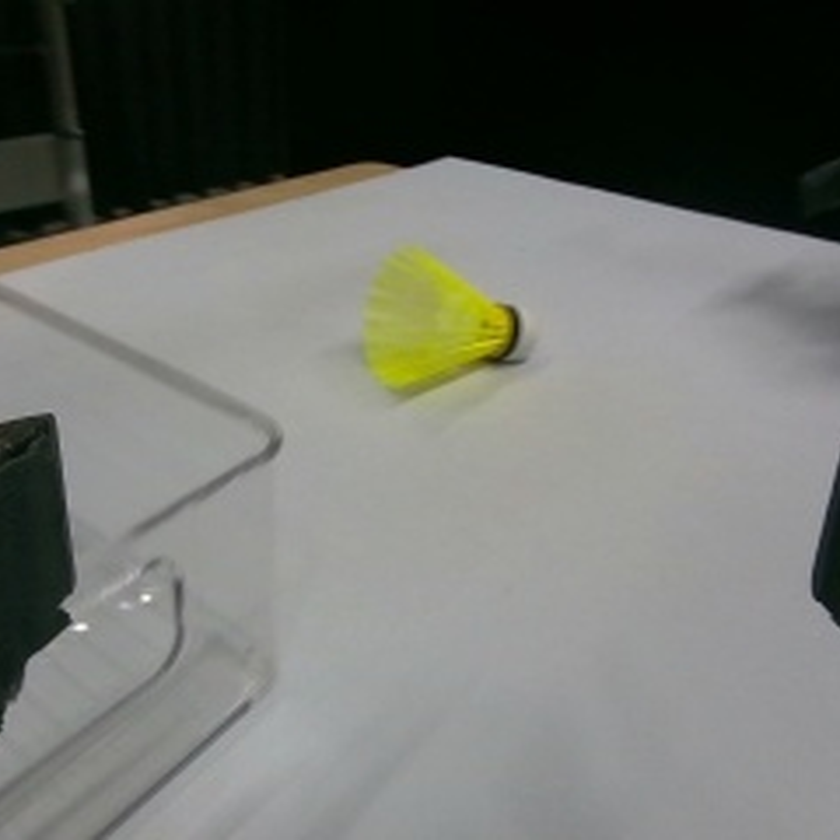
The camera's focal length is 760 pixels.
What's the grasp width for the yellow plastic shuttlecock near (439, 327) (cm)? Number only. 4.9
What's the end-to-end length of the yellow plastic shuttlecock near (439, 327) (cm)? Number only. 7.4
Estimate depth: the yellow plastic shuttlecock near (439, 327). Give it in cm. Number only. 33.5
